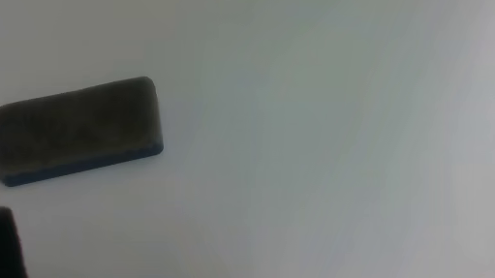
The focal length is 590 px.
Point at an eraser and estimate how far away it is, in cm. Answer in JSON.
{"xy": [74, 132], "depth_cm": 41.2}
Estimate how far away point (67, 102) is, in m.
0.424
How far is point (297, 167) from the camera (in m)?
0.414
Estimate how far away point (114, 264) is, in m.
0.375
